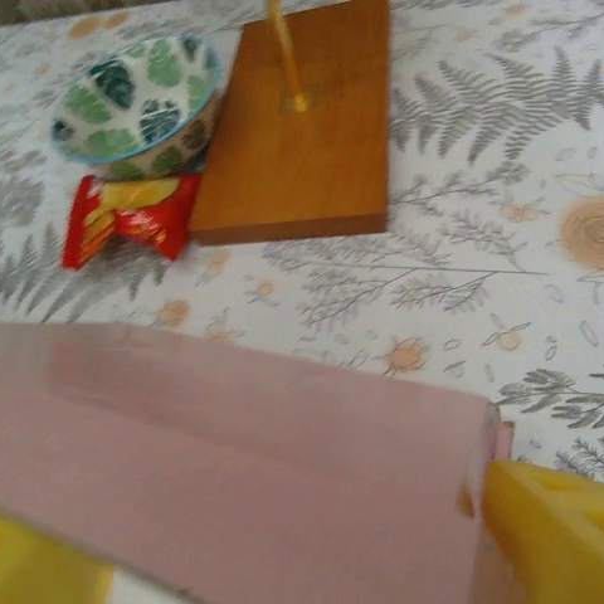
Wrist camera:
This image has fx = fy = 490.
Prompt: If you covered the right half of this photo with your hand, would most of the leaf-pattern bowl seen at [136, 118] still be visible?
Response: yes

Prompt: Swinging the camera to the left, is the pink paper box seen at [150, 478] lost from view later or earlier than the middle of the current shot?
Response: later

